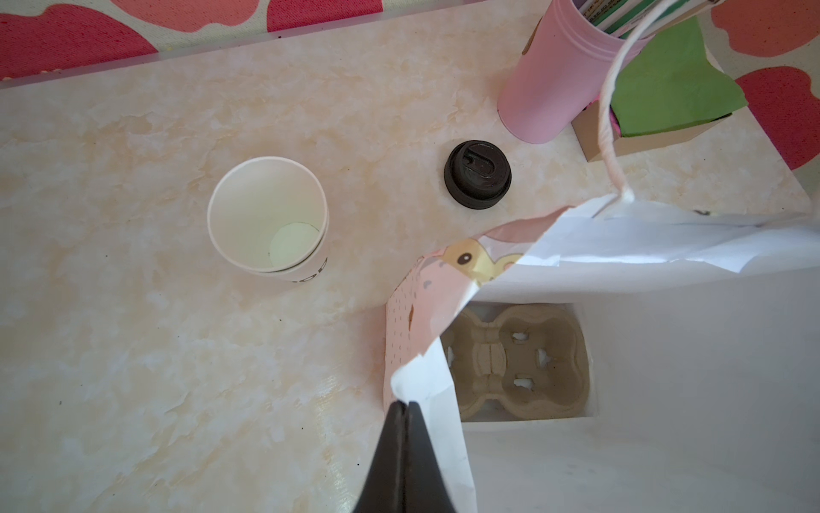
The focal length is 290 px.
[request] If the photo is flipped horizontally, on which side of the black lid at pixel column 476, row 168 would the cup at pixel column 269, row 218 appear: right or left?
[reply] Right.
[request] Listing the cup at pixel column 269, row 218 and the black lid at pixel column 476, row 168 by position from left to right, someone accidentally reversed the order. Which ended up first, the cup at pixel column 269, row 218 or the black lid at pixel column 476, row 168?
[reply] The black lid.
